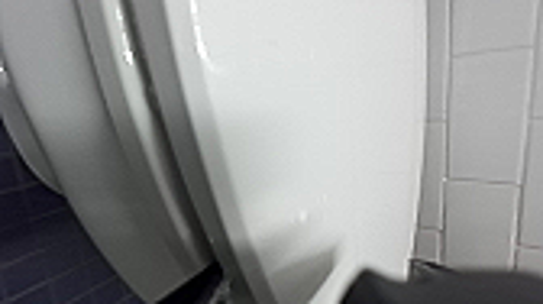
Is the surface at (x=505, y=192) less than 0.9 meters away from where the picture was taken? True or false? true
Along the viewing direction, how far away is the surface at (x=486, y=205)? 0.445 meters
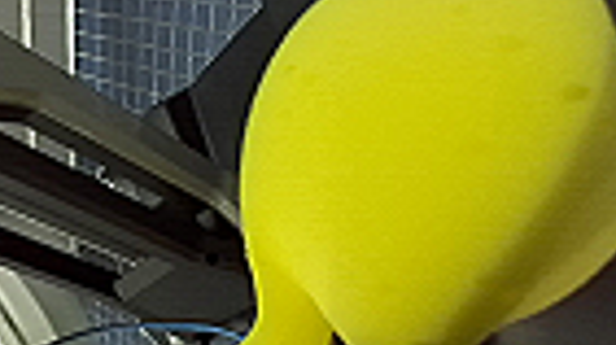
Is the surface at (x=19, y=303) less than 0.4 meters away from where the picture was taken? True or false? false
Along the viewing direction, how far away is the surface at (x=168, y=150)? 0.246 meters
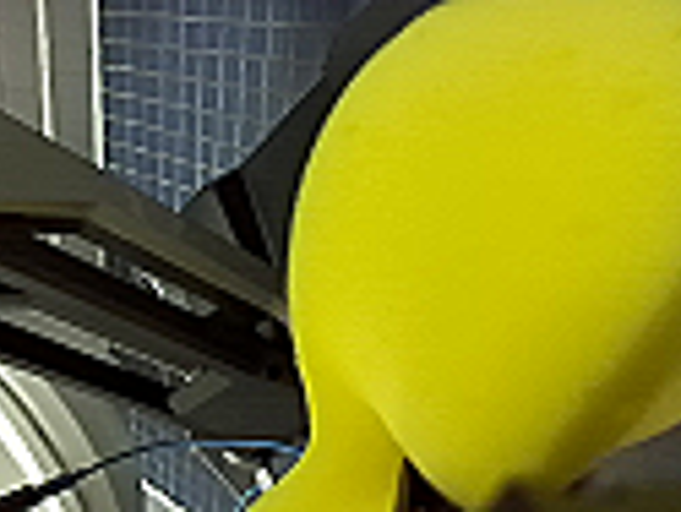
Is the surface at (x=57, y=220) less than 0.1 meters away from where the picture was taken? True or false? false
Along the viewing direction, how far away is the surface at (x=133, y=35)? 0.983 meters
